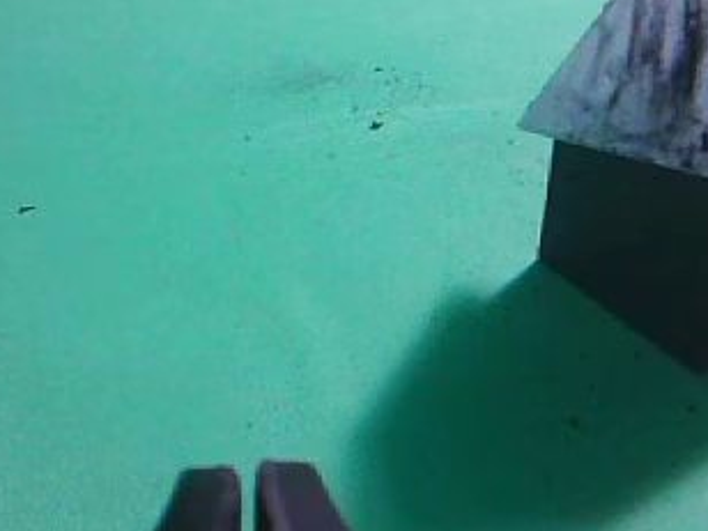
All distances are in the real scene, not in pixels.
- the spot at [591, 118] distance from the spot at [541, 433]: 84mm
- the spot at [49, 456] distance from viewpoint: 300mm
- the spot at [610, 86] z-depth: 302mm
